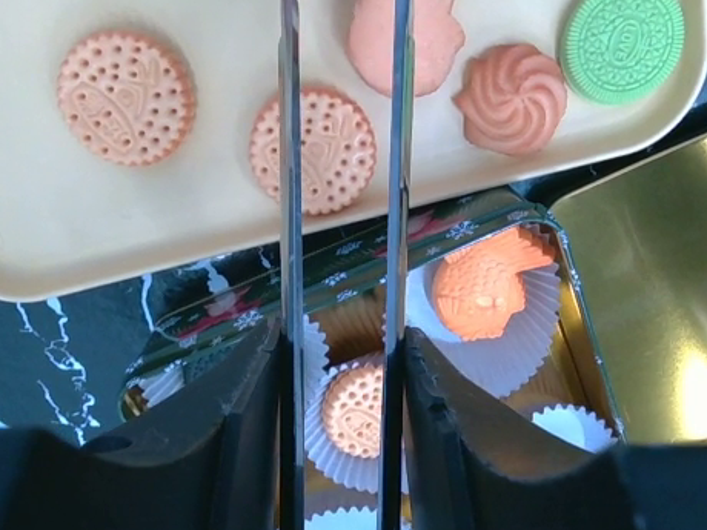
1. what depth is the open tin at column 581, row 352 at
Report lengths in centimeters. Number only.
24.0
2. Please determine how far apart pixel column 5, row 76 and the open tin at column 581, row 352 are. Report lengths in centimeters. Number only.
24.5
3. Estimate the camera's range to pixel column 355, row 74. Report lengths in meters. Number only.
0.225
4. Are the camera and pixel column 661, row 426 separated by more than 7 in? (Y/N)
Y
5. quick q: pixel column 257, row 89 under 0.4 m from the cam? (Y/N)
Y
